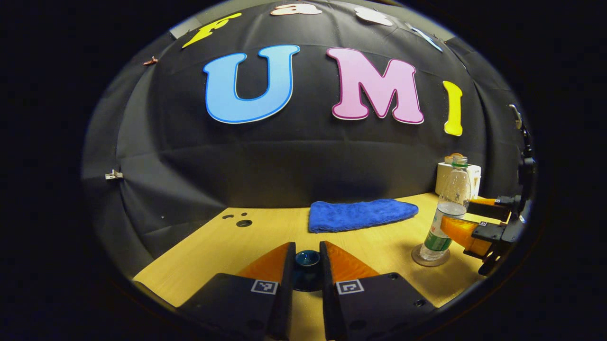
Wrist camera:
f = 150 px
Operator: At what distance from the camera does the spot at (315,246) appear? No need to be exact.
Robot: About 317 millimeters.
Operator: At what distance from the camera does the spot at (273,264) appear? No need to be exact.
Robot: About 99 millimeters.
Operator: At what distance from the camera does the spot at (282,240) appear? No need to be exact.
Robot: About 349 millimeters.
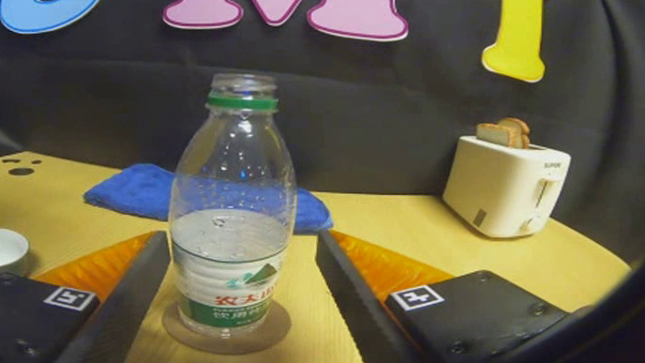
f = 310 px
Operator: At what distance from the camera does the spot at (354,280) appear? No need to be exact.
Robot: About 109 millimeters.
Operator: At what distance from the camera does the spot at (67,80) appear? No need to be exact.
Robot: About 428 millimeters.
Operator: At what distance from the camera does the spot at (168,318) appear? No need to be exact.
Robot: About 202 millimeters.
